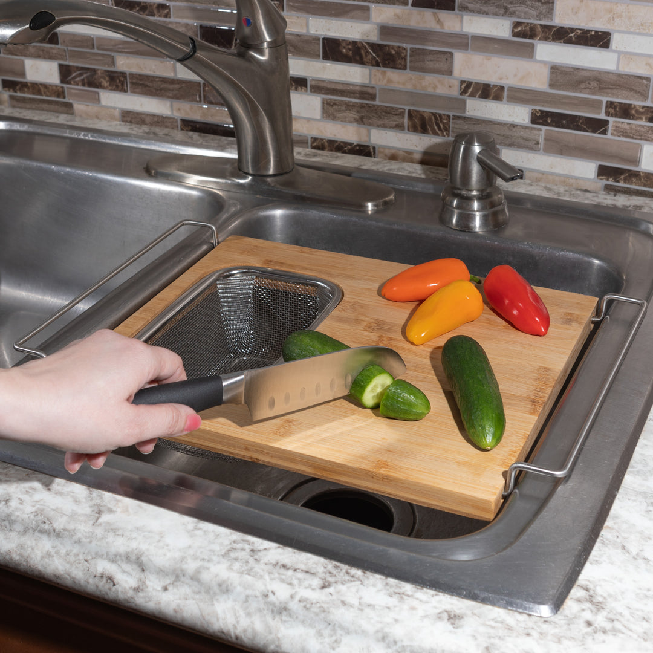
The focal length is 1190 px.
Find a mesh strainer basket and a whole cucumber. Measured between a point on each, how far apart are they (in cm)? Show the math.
Mesh strainer basket: at (240, 318), depth ≈ 119.2 cm
Whole cucumber: at (474, 390), depth ≈ 94.0 cm
Offset in the image plane ≈ 21.1 cm
Depth offset = 119.2 − 94.0 = 25.2 cm
Distance = √(offset in the image plane² + depth offset²) = √(21.1² + 25.2²) = 32.9 cm
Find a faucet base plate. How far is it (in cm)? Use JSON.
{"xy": [272, 184], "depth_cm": 131.2}
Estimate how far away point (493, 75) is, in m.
1.285
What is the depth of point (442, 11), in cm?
127.4
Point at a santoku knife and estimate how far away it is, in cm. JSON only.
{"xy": [277, 384], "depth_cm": 93.9}
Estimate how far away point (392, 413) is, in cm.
95.3
